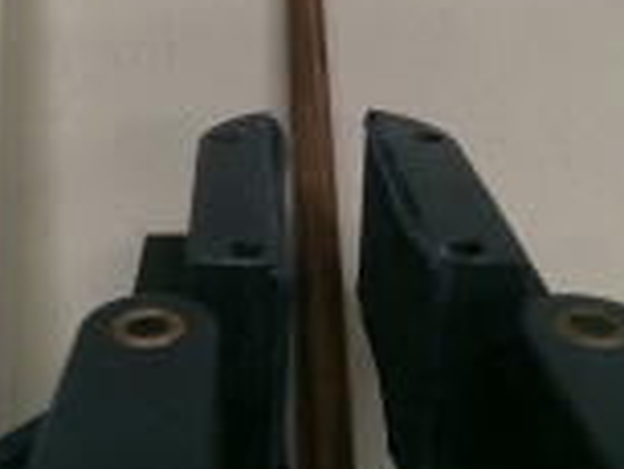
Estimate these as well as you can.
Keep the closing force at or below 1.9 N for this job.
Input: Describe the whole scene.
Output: Two dark gripper jaws stand on either side of a long, thin brown rod. The rod runs from the top of the view to the bottom, in front of a plain off-white surface. Brass-coloured rings are visible on the dark parts at the lower left and right.
Input: quick check: the spot at pixel (422, 450) or the spot at pixel (91, 218) closer to cam?
Output: spot at pixel (422, 450)
Input: Tell me how far into the scene the spot at pixel (46, 120) sits, measured from the camera. In m, please.
Output: 0.119
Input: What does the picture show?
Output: It shows a close view of a long brown rod between the two dark jaws of a gripper, against a pale background.
Input: In this picture, how far from the camera is the chopstick @ (307, 59)? In m, please.
Output: 0.130
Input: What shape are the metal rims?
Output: Round
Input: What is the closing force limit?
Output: The closing force limit is 1.9 N.
